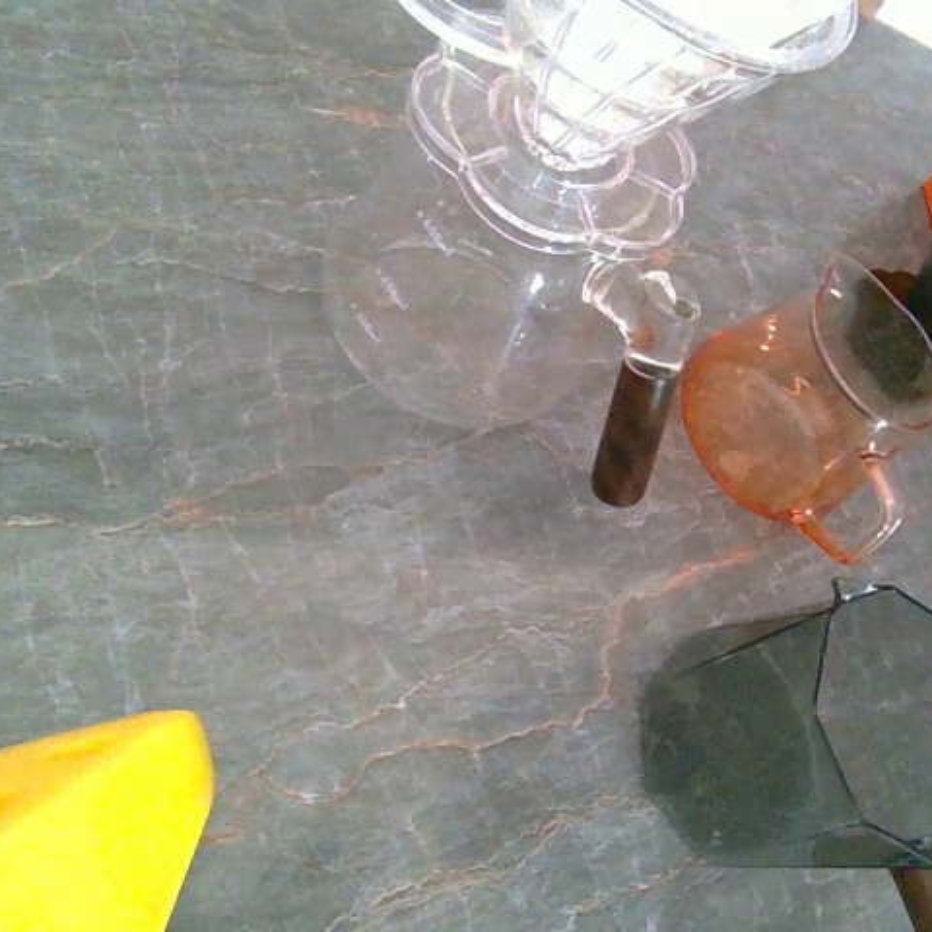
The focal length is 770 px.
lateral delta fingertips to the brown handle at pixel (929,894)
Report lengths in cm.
My estimate is 10.8 cm to the right.
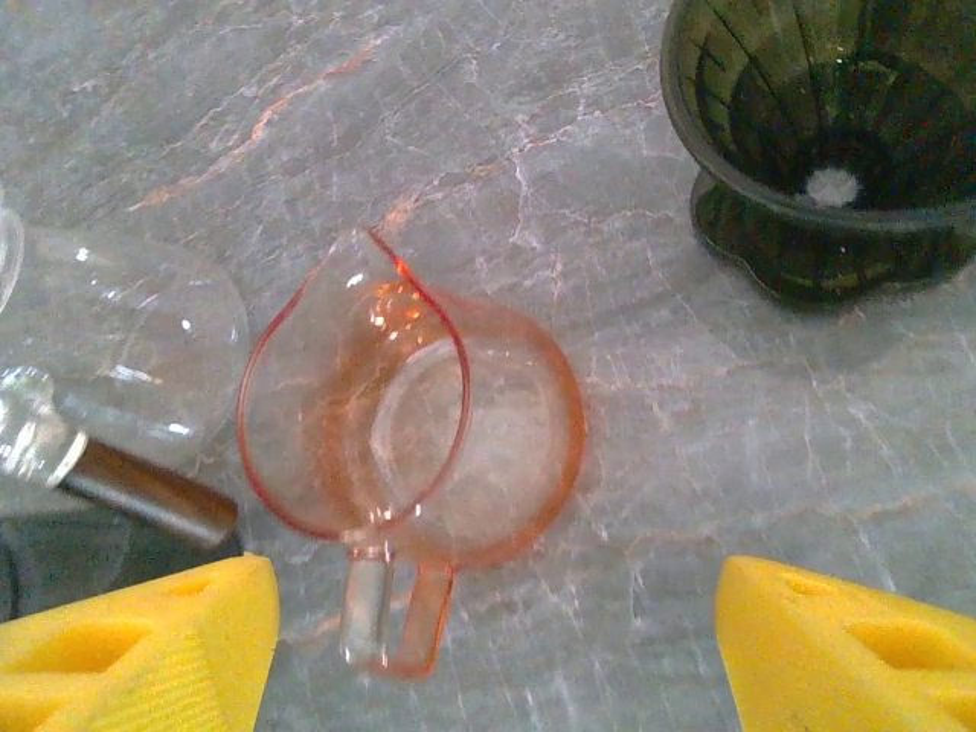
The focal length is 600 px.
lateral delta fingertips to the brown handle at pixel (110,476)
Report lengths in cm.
My estimate is 13.3 cm to the left.
